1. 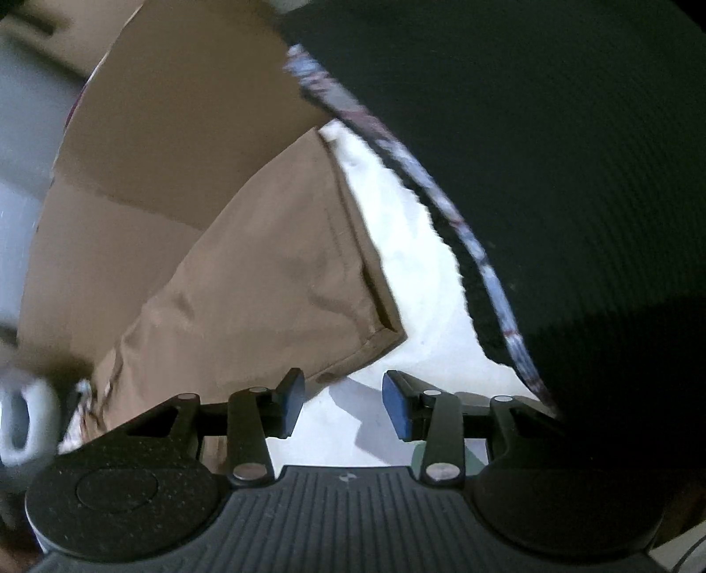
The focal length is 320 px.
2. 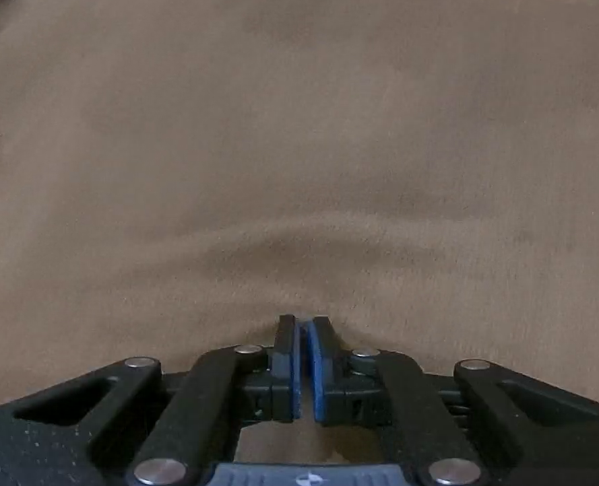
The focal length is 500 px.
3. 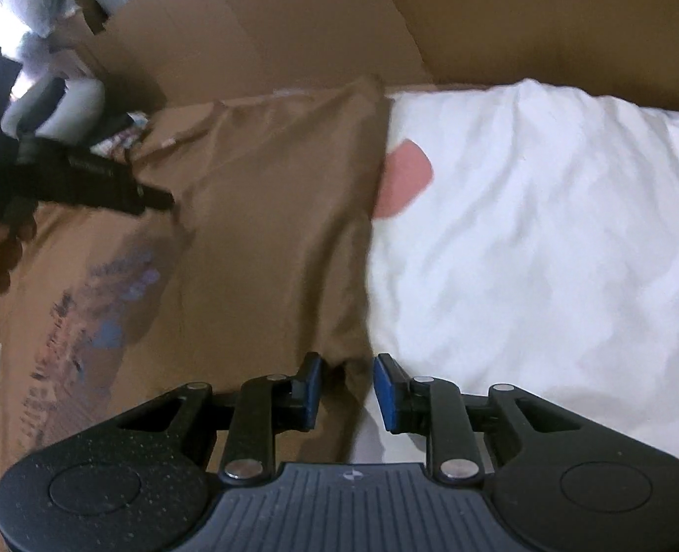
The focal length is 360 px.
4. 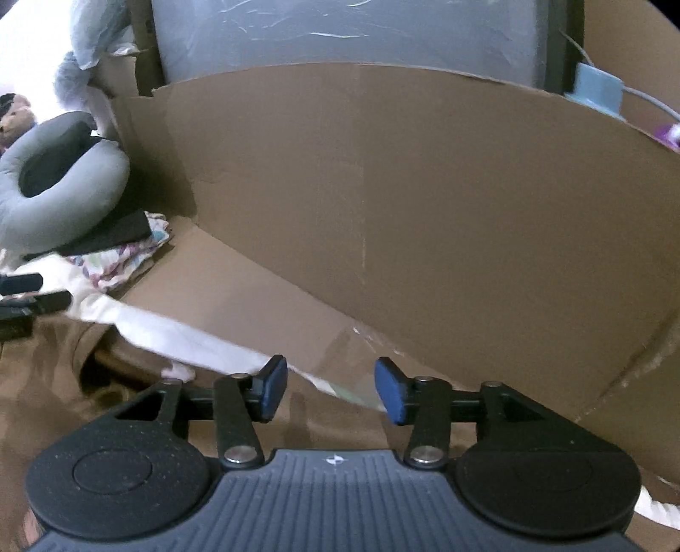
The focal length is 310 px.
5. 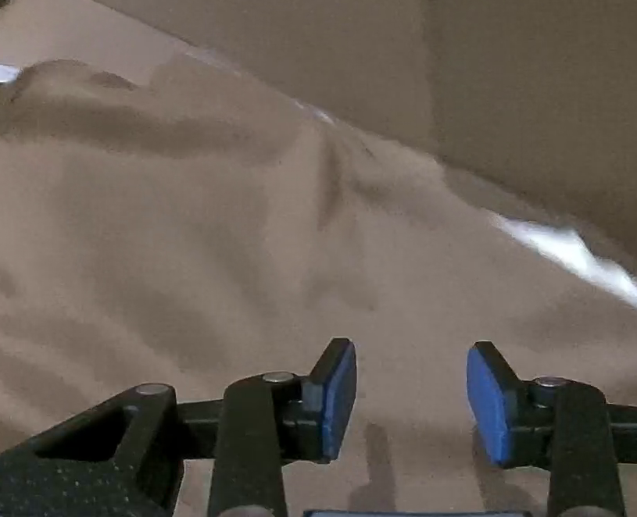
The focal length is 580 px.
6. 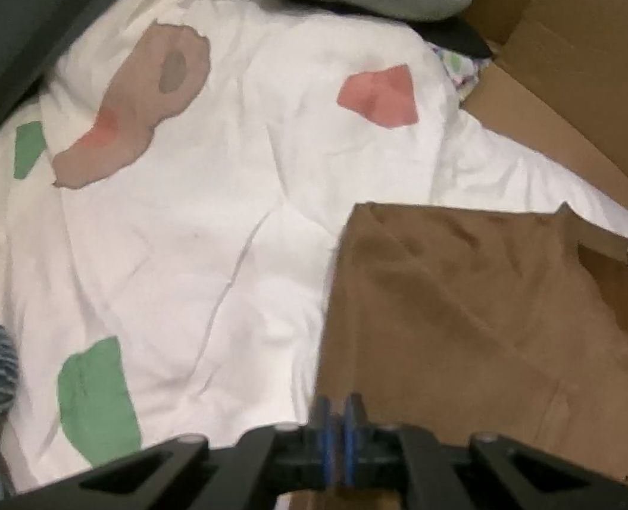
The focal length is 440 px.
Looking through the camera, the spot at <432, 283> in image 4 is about 20.4 cm away.
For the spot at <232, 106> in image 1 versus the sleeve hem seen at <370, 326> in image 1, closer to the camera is the sleeve hem seen at <370, 326> in image 1.
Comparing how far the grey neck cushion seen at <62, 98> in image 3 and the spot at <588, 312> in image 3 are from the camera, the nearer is the spot at <588, 312> in image 3.
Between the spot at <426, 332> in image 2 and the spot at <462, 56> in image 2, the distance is 12.5 cm.
